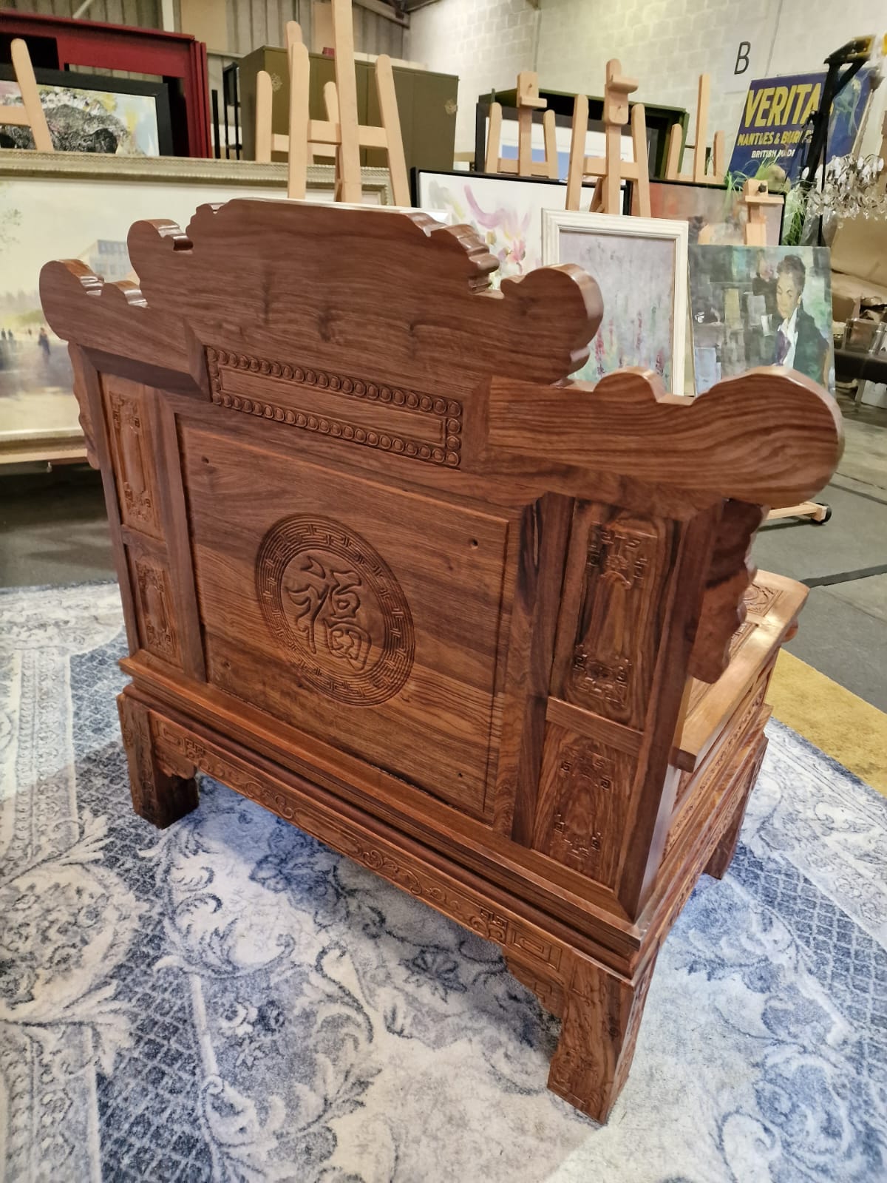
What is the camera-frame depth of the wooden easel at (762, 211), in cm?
308.6
